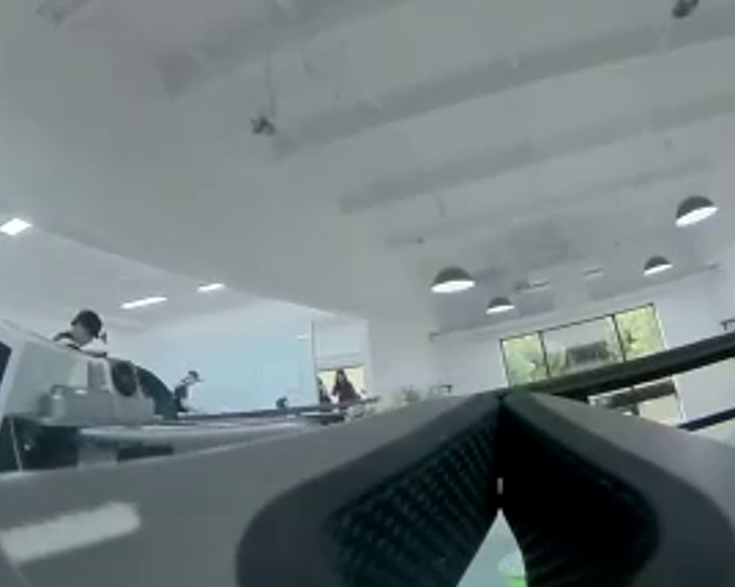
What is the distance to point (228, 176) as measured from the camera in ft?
13.760

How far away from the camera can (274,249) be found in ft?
16.475

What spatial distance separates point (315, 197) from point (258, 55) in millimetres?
2448

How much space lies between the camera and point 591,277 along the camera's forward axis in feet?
20.987

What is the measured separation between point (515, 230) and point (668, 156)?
266.9cm

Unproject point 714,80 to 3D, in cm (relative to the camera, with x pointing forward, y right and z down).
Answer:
(308.6, 378.9, -230.3)

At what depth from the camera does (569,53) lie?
9.984ft

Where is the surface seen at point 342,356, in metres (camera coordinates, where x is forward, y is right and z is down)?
(6.865, -0.397, 0.987)

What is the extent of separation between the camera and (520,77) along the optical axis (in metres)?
3.286

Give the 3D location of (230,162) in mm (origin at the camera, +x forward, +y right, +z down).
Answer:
(4165, -1419, -1253)

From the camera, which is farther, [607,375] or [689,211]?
[689,211]

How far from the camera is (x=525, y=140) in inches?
175.35

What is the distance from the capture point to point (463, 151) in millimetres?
4690

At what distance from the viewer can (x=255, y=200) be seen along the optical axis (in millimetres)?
4592

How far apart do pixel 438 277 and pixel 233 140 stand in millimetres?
2681

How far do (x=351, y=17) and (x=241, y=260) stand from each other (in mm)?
2808

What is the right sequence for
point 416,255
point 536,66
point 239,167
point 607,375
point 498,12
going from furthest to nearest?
point 416,255 → point 239,167 → point 536,66 → point 498,12 → point 607,375

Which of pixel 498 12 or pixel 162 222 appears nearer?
pixel 498 12

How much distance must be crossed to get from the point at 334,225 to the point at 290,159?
1.374 metres

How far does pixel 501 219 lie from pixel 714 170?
11.731ft

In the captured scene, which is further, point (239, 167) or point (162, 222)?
point (239, 167)

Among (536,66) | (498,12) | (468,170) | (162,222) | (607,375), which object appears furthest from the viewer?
(468,170)

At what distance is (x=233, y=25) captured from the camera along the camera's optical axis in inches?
108.99
